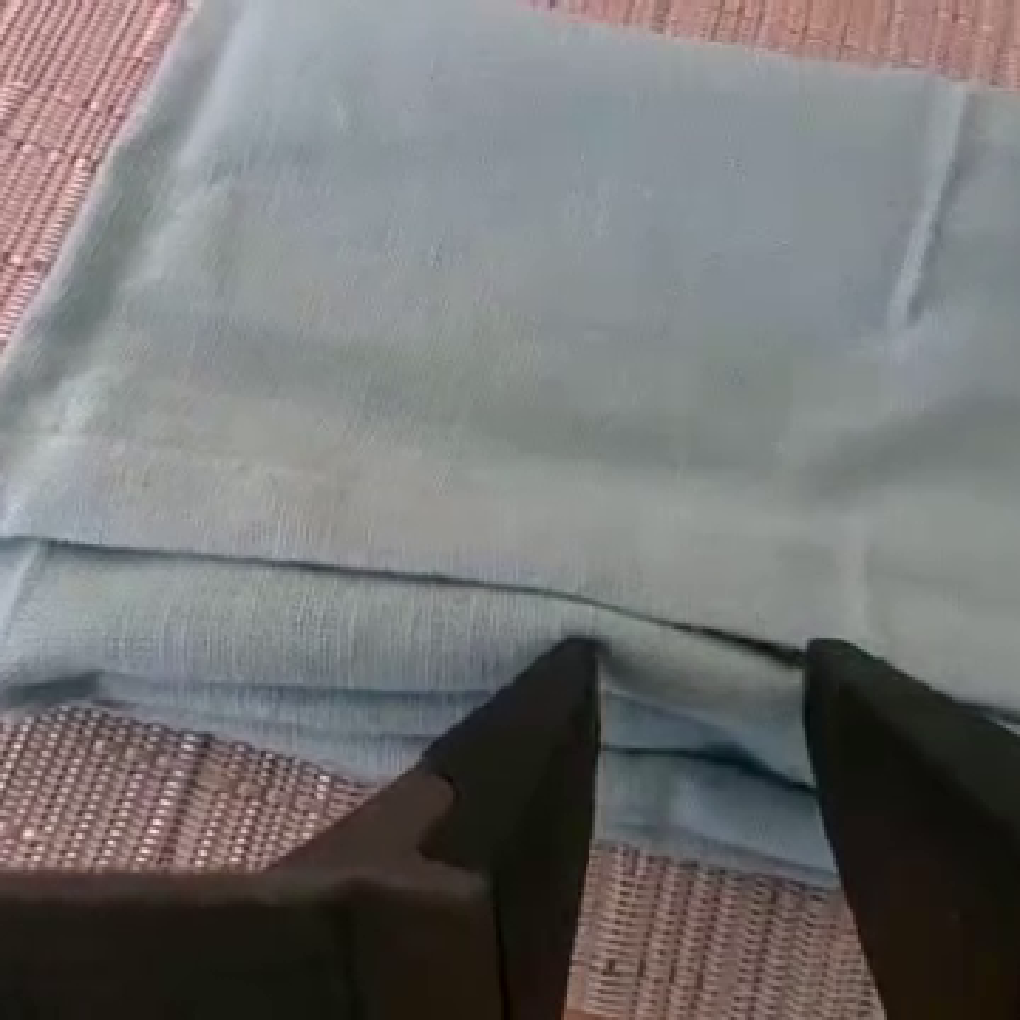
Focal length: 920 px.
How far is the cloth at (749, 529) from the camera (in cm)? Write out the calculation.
Real span ≈ 12.1 cm
Edge pixels: (697, 855), (824, 67)
Apparent span = √((824 - 697)² + (855 - 67)²) = 798 px
Depth = focal length × real span / apparent span = 920 × 12.1 / 798 = 13.9 cm
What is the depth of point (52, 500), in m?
0.120
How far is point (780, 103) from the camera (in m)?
0.142
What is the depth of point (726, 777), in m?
0.125
